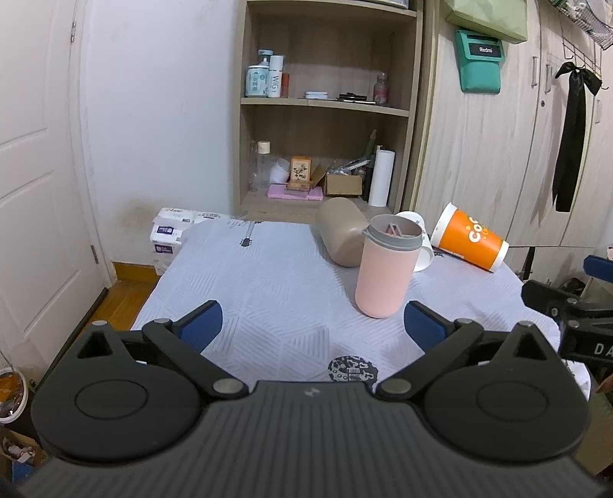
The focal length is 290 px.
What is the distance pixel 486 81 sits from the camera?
0.561 meters

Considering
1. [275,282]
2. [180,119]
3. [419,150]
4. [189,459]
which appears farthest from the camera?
[180,119]

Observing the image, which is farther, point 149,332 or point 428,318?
point 428,318

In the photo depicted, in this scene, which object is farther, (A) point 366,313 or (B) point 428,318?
(A) point 366,313

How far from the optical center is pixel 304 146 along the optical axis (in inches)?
39.91

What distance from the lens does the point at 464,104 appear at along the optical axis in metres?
0.621

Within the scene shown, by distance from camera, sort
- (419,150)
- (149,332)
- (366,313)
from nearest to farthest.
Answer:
(149,332)
(366,313)
(419,150)

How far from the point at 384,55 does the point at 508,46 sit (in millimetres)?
453

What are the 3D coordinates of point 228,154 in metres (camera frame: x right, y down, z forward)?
(-0.323, -0.323, 1.072)

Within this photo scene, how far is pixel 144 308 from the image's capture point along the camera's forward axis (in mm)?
299

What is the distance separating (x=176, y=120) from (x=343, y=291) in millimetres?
1000

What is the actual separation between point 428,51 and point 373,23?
0.243 meters

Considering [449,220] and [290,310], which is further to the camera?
[449,220]

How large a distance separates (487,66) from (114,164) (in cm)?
143.5

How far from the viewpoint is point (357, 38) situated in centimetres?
82.0

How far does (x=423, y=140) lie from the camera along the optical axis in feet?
2.235

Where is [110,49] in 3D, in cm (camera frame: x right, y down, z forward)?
(-83.9, -78.3, 78.3)

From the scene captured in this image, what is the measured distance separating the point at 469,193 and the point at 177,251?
95.4cm

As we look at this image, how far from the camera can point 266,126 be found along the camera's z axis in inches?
38.04

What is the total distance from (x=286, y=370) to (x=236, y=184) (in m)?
0.639

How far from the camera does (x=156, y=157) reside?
1052 mm

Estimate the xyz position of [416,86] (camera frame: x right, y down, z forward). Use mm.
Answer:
(290, -408, 663)

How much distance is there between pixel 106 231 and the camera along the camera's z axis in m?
1.190
